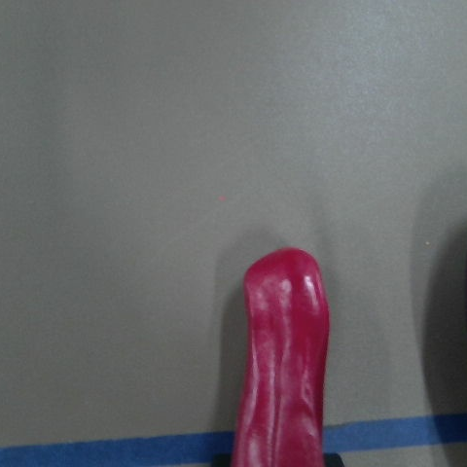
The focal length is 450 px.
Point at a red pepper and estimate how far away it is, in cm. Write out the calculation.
Location: (279, 418)
Edges: (248, 356), (325, 359)
Size in the image = √((325 - 248)² + (359 - 356)²) = 77 px
Actual size ≈ 2.4 cm
Distance from the camera = focal length × actual size / size in the image = 450 × 2.4 / 77 = 14.0 cm
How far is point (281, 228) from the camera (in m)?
0.170
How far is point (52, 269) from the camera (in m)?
0.162
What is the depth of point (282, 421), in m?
0.135
